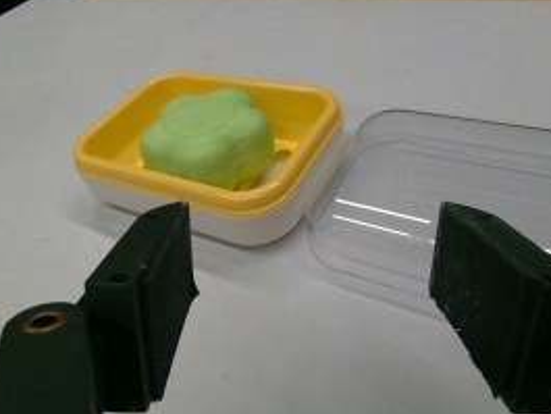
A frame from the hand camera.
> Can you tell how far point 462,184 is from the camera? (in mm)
219
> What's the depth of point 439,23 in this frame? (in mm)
343
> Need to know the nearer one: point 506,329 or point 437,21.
point 506,329
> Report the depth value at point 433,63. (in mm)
304
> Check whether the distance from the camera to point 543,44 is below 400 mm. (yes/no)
Yes.
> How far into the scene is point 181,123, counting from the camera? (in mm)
217
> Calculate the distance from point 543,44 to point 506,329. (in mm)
291
